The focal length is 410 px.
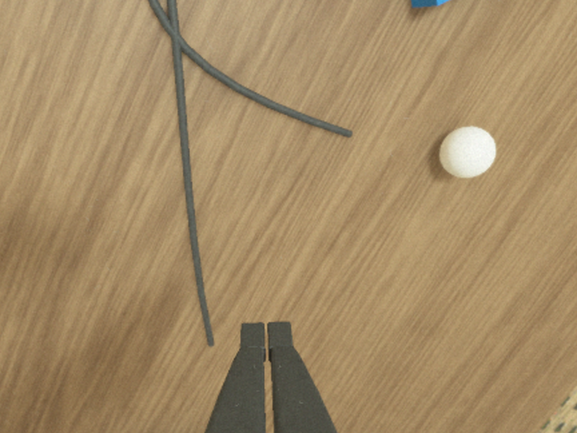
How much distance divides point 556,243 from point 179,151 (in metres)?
0.45

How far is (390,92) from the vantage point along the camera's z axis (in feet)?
1.10

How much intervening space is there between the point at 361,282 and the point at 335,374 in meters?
0.12

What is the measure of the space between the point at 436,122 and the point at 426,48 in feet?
0.20

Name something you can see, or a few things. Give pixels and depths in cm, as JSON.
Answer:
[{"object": "ball", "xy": [468, 151], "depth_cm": 34.0}]

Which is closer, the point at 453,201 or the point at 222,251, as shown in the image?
the point at 222,251

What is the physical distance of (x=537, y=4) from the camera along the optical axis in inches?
14.00

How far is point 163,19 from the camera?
249 millimetres

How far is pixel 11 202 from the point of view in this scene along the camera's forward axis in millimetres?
259

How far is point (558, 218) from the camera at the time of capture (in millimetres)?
480

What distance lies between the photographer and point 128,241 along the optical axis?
0.30 meters

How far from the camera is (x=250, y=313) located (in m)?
0.37

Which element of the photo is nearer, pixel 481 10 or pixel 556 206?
pixel 481 10

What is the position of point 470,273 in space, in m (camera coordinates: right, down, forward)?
(0.199, 0.063, 0.460)

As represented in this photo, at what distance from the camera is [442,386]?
52.9cm

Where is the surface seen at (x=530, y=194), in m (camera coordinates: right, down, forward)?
(0.253, -0.022, 0.446)

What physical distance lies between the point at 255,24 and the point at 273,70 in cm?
3.1

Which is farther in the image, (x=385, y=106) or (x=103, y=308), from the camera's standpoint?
(x=385, y=106)
